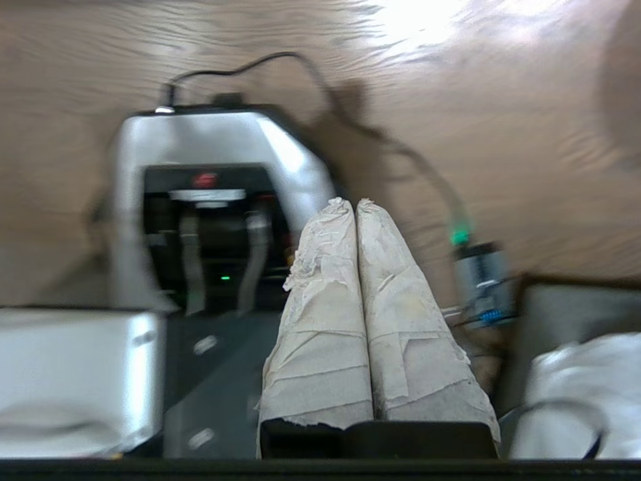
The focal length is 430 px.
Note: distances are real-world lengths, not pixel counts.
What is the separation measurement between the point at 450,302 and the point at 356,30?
69.1 cm

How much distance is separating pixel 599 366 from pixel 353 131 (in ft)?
2.15

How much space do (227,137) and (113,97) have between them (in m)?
0.46

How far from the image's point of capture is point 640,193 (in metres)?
0.94

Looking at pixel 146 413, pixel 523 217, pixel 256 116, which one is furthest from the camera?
pixel 523 217

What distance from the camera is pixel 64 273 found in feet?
3.82

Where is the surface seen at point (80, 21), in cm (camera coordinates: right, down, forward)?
(-54.1, -49.4, 94.8)

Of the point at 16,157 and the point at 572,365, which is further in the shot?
the point at 16,157

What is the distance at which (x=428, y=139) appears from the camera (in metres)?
0.95

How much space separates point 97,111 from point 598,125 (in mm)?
1138

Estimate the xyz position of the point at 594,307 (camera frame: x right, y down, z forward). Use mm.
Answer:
(552, 135, 866)

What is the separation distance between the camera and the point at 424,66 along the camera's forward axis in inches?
35.03

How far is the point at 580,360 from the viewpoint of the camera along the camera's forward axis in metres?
0.74

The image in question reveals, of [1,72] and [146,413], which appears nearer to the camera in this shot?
[146,413]

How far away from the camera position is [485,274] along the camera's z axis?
1025 millimetres

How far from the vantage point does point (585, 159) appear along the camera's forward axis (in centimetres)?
92.6

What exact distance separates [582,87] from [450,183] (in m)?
0.32

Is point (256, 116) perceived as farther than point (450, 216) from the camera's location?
No

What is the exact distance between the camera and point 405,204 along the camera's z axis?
1028 millimetres

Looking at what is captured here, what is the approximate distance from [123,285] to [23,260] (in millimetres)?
500

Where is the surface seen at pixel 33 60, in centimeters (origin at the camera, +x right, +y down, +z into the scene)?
(-68.5, -42.9, 100.2)

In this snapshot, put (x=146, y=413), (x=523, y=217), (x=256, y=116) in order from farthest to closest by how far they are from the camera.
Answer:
(x=523, y=217)
(x=256, y=116)
(x=146, y=413)

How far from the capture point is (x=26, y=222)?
48.09 inches
